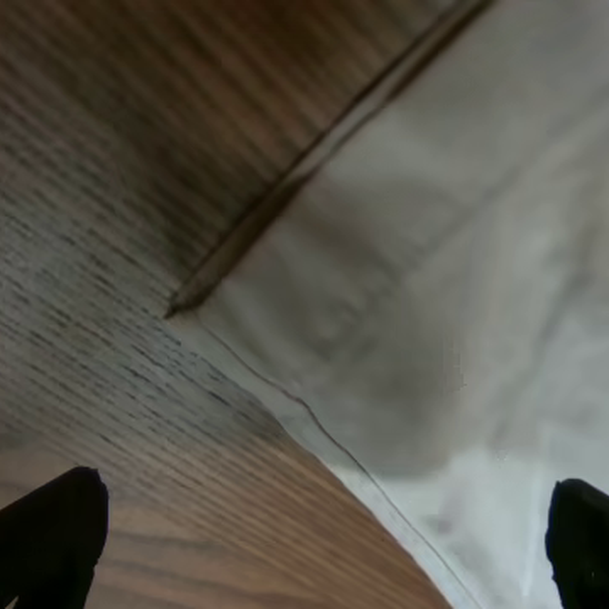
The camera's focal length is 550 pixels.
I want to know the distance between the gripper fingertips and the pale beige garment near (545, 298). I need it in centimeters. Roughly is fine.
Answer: 7 cm
